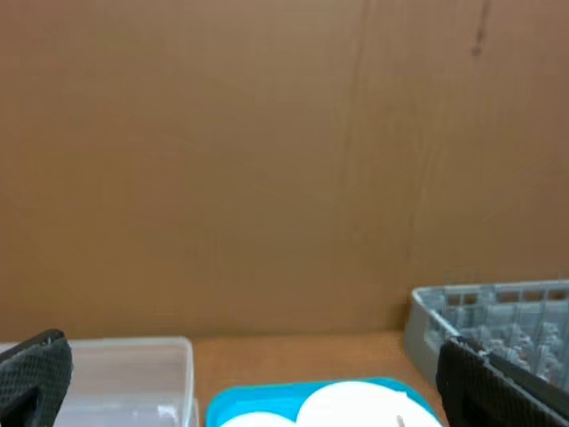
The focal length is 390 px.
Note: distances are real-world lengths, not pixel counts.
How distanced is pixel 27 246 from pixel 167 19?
1.390 feet

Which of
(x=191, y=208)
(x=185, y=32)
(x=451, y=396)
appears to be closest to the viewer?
(x=451, y=396)

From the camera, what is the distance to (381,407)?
53.8cm

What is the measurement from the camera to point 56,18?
503mm

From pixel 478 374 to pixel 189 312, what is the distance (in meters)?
0.642

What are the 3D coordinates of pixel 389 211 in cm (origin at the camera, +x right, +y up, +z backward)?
(17.4, 0.3, -65.8)

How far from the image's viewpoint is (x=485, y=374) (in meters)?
0.080

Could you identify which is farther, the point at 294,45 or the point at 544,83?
the point at 544,83

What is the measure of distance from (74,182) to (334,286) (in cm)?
46.7

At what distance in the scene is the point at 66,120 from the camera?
54.7cm

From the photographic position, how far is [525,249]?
2.375 feet

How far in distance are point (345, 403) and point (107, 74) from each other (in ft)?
1.882

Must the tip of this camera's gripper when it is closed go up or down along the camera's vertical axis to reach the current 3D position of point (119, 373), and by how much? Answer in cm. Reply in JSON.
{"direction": "down", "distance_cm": 18.3}

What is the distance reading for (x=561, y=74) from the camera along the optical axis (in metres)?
0.626

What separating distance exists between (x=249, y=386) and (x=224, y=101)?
1.399ft

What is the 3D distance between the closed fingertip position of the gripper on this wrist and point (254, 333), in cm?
63.7

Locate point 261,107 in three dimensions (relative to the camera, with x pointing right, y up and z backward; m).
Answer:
(-0.035, 0.158, -0.574)

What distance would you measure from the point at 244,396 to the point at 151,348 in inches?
5.96

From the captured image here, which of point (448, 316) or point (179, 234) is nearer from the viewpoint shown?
point (179, 234)

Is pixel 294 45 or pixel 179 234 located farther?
pixel 179 234

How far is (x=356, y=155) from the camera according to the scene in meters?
0.617

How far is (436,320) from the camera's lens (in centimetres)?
59.9

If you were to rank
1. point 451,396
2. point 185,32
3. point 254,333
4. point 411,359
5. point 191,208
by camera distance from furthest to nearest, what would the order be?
1. point 254,333
2. point 411,359
3. point 191,208
4. point 185,32
5. point 451,396

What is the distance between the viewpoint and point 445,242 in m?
0.693

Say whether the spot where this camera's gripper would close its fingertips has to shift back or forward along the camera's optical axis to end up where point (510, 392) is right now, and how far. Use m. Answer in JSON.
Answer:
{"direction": "back", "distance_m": 0.022}

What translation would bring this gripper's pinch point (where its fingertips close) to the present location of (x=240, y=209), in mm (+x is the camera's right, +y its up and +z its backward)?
(-65, 41, -526)

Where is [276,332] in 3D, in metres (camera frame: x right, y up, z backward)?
(-0.015, -0.219, -0.708)
